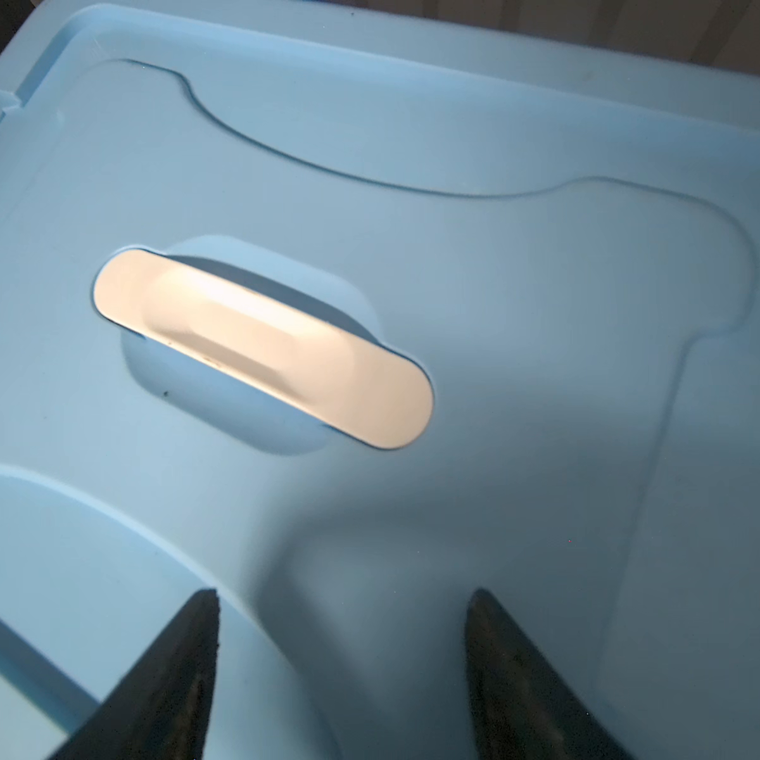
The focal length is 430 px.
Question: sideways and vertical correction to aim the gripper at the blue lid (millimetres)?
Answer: Move 83 millimeters to the right and 63 millimeters up to align with the blue lid.

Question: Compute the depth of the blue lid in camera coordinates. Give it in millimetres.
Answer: Roughly 110 millimeters.

